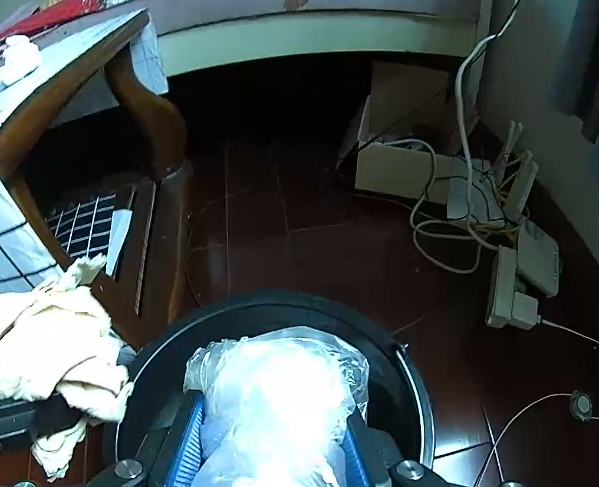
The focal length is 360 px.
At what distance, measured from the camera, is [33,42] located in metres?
0.50

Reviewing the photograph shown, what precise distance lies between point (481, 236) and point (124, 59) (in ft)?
2.28

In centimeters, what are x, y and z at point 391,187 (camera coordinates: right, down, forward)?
(18.2, -11.5, 70.4)

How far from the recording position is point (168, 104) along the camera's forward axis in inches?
24.35

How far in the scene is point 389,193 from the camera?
71.0 cm

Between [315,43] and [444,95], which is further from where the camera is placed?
[444,95]

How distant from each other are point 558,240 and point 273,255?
0.58m

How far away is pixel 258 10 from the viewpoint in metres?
0.60

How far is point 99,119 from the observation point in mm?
654

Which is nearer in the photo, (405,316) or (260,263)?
(405,316)

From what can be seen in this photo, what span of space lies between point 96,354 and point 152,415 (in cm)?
20.7

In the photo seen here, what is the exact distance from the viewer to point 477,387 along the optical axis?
45.5 centimetres

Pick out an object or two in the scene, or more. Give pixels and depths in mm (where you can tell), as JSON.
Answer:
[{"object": "bin", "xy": [414, 391], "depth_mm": 231}, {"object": "crumpled clear plastic bag", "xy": [274, 432]}]

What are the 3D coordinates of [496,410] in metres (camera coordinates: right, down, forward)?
(0.293, 0.223, 0.428)

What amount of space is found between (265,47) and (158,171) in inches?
13.14

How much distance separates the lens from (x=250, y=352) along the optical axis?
10.5 centimetres

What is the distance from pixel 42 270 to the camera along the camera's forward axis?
190 millimetres

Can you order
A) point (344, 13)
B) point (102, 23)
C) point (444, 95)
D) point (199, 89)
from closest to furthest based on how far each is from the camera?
point (102, 23) < point (344, 13) < point (444, 95) < point (199, 89)
